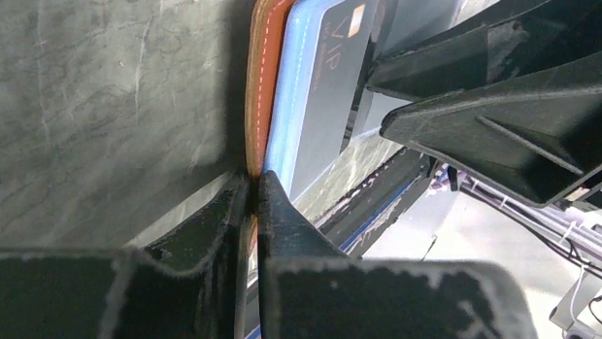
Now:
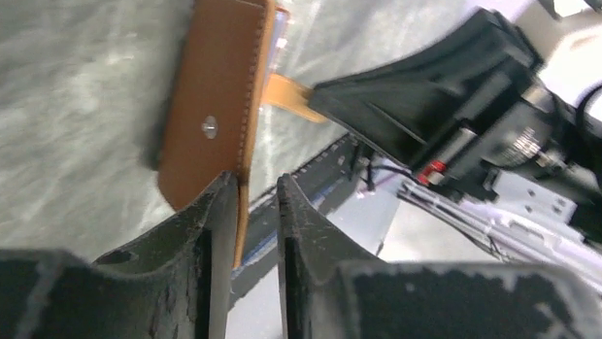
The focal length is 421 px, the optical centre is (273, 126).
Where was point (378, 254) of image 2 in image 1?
[430, 248]
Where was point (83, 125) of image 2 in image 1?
[116, 114]
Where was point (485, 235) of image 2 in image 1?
[564, 238]
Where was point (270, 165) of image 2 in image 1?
[355, 163]
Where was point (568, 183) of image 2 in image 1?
out of view
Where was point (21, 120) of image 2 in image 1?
[4, 106]
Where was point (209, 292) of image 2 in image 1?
on the gripper
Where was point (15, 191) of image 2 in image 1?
[1, 227]
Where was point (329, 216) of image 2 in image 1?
[401, 216]
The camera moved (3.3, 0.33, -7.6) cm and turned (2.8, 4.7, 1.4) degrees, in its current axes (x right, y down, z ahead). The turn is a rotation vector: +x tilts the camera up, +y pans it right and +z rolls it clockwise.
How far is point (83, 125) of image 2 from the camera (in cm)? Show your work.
Match in image 1: (116, 114)
Lens distortion: small
Without the rotation = (116, 114) rotated by (-2.8, -4.7, -1.4) degrees = (75, 139)
Disparity in y = 139 − 125 = 14 px
Pixels from centre = 139 − 126 = 13 px
Depth = (focal length × move down − pixels from centre × move ahead) / disparity = (421 × 0.33 − 13 × (-7.6)) / 14 = (138.93 − (-98.8)) / 14 = 237.73 / 14 = 17.0 cm
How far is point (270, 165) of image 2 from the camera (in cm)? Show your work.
Match in image 1: (355, 163)
Lens distortion: small
Without the rotation = (355, 163) rotated by (-2.8, -4.7, -1.4) degrees = (321, 182)
Disparity in x = 321 − 270 = 51 px
Pixels from centre = 321 − 273 = 48 px
Depth = (focal length × move right − pixels from centre × move ahead) / disparity = (421 × 3.3 − 48 × (-7.6)) / 51 = (1389.3 − (-364.8)) / 51 = 1754.1 / 51 = 34.4 cm
